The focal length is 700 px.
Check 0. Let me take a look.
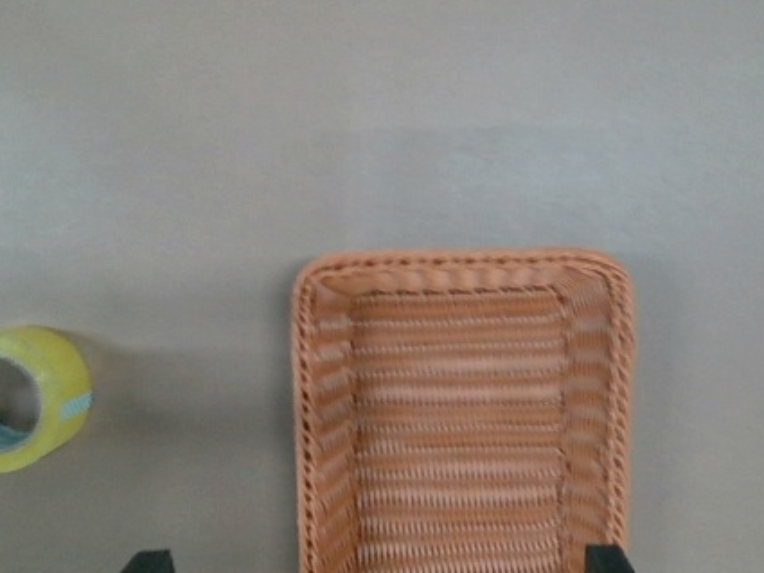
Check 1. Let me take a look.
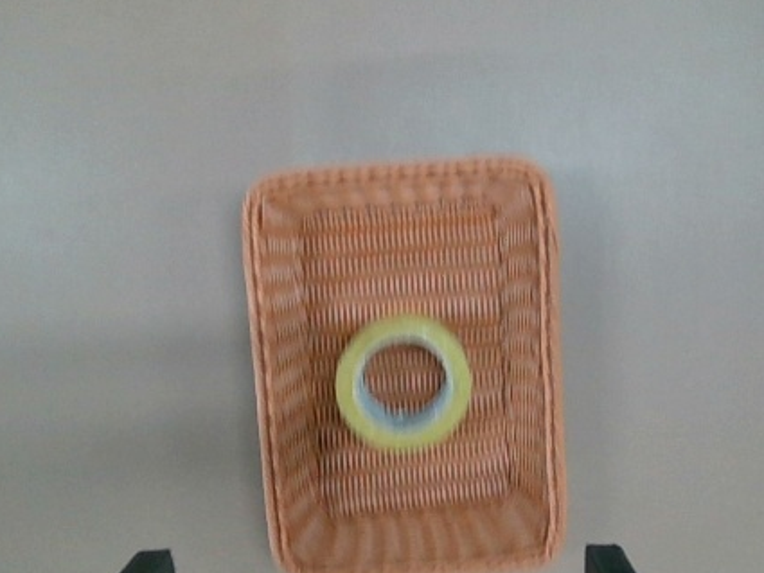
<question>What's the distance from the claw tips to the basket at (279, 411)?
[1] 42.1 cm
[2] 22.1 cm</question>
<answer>[1] 42.1 cm</answer>
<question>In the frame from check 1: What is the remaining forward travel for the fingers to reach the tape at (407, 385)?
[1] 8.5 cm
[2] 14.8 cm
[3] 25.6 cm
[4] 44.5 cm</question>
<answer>[4] 44.5 cm</answer>
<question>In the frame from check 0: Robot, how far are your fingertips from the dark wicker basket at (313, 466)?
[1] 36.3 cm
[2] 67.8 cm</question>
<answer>[1] 36.3 cm</answer>
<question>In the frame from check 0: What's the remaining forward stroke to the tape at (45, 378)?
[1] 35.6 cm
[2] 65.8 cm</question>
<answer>[1] 35.6 cm</answer>
